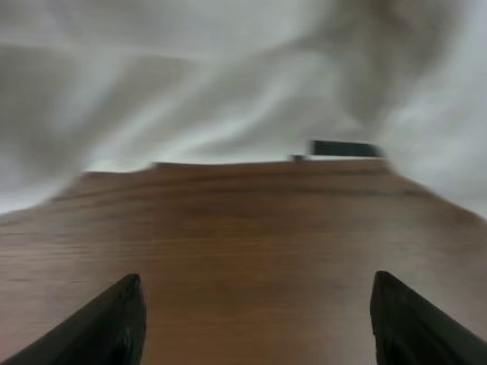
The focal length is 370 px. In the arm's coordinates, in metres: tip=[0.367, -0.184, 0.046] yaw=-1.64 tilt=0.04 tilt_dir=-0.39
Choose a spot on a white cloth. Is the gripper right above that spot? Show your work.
White cloth: at (88, 65)
Spot straight below the gripper: (257, 191)
Error right in the image ≈ -0.059 m
Error up in the image ≈ 0.049 m
Image right, in the arm's axes = (cos(yaw), sin(yaw)) = (cos(-1.64), sin(-1.64)) = (-0.069, -0.998)
Image up, in the arm's axes = (-sin(yaw), cos(yaw)) = (0.998, -0.069)
Move = error right × image right + error up × image up = -0.059 × (-0.069, -0.998) + 0.049 × (0.998, -0.069) = (0.053, 0.056) m
Goal = tip + move = (0.367, -0.184) + (0.053, 0.056) = (0.420, -0.128) m
Length of the move = √(0.053² + 0.056²) = 0.077 m
Lined up (within 0.02 m)? 0.077 ≥ 0.02, so no
